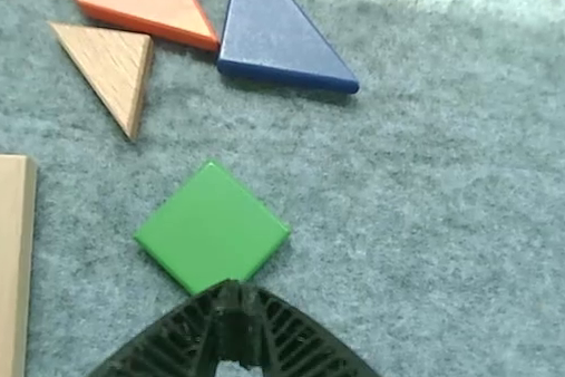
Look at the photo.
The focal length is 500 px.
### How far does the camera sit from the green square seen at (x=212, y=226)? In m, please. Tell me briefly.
In this image, the depth of the green square seen at (x=212, y=226) is roughly 0.16 m.

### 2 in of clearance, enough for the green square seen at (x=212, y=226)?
Yes

